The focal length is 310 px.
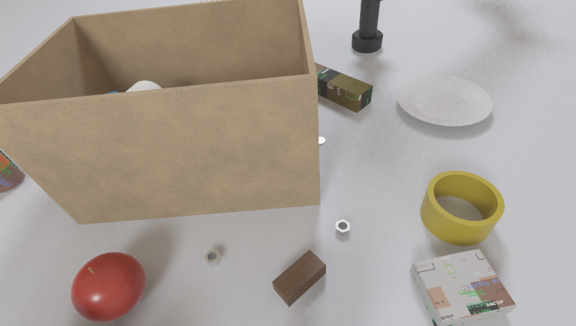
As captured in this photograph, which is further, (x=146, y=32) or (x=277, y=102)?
(x=146, y=32)

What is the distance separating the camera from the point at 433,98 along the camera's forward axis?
0.63 m

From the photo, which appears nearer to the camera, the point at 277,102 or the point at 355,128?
the point at 277,102

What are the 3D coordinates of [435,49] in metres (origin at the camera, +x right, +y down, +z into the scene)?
(0.362, -0.277, 0.771)

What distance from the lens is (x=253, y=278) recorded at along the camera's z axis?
1.341ft

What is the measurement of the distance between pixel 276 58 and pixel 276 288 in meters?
0.40

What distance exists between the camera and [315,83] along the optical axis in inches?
12.91

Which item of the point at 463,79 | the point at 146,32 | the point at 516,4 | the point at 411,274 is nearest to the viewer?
the point at 411,274

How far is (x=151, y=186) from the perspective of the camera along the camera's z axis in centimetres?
43.5

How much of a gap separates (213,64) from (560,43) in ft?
2.63

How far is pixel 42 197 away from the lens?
542 mm

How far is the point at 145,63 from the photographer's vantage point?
1.881 ft

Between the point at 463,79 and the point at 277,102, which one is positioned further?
the point at 463,79

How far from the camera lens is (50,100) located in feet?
1.10

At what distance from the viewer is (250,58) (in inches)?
22.61

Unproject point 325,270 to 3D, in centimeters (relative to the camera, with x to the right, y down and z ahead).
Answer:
(4.7, 13.6, 39.7)

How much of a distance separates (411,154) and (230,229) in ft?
1.06

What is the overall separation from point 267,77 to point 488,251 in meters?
0.45

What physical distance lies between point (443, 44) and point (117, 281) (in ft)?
2.76

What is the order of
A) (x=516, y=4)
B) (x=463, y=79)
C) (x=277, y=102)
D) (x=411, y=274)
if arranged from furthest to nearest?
(x=516, y=4) → (x=463, y=79) → (x=411, y=274) → (x=277, y=102)

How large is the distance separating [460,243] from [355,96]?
1.040ft

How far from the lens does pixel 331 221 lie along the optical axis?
0.46 meters

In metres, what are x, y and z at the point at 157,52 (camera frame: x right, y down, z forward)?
(-0.233, -0.197, 0.560)
